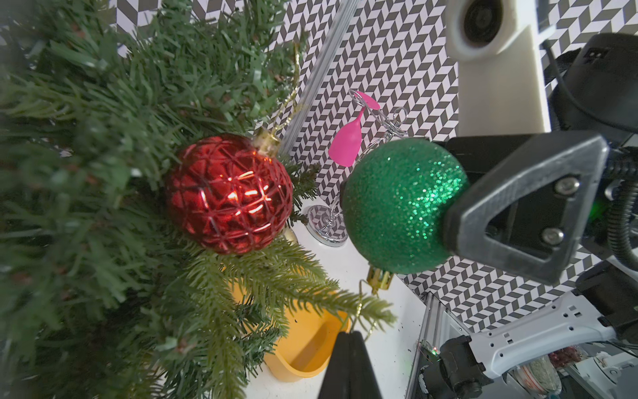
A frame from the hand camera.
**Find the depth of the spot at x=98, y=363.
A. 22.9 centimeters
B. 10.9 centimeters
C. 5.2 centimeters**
B

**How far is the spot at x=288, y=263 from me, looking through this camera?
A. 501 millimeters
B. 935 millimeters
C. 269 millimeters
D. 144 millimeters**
D

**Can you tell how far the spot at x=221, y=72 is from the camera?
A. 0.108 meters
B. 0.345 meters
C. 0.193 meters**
A

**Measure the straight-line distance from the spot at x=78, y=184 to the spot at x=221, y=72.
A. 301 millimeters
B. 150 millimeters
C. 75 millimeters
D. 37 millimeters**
C

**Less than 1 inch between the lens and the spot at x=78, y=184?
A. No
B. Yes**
A

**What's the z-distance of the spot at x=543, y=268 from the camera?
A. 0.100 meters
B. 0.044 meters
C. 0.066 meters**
A

